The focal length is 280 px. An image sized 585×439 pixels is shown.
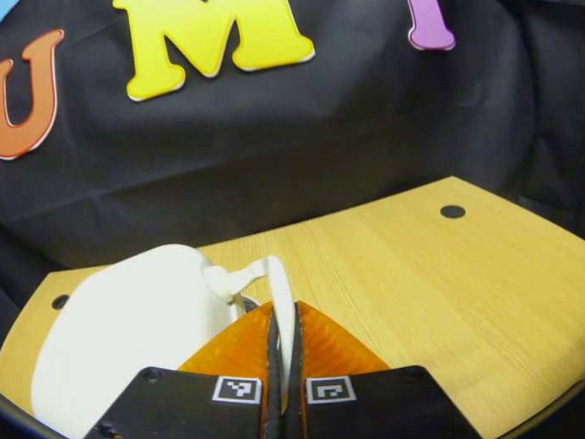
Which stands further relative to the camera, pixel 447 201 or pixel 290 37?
pixel 447 201

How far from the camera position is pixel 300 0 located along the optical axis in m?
0.313

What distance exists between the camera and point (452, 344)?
219mm

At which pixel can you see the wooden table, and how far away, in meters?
[469, 289], 0.281 meters

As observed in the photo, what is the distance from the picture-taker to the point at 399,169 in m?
0.517

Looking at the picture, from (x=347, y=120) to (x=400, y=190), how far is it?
217 millimetres

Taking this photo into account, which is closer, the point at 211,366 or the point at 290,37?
the point at 211,366

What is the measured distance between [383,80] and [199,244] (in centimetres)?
50.4

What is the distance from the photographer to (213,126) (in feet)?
1.296

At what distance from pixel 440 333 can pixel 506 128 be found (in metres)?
0.652

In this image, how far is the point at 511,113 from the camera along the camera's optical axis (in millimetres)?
496

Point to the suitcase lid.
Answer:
(123, 332)

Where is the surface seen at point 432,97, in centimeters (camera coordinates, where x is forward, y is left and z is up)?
(44.2, -29.3, 27.7)

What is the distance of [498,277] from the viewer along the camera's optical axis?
0.917 feet

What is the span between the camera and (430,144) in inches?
19.65

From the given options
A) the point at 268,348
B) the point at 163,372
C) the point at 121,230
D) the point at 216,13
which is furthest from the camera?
the point at 121,230

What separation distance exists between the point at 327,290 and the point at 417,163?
36.9 centimetres

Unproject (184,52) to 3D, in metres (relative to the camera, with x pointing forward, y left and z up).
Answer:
(0.322, 0.175, 0.296)

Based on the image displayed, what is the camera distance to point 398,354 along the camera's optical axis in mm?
233
